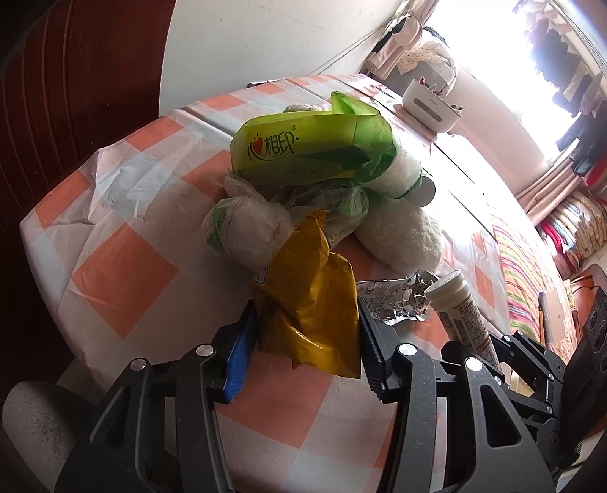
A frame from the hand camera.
Query: Kindly provide the distance between the yellow wrapper located at <304, 295> and the torn foil wrapper located at <393, 302>.
Result: roughly 0.088 m
Query: For a two-finger grasp, how wide is the yellow wrapper located at <304, 295>?
Result: roughly 0.047 m
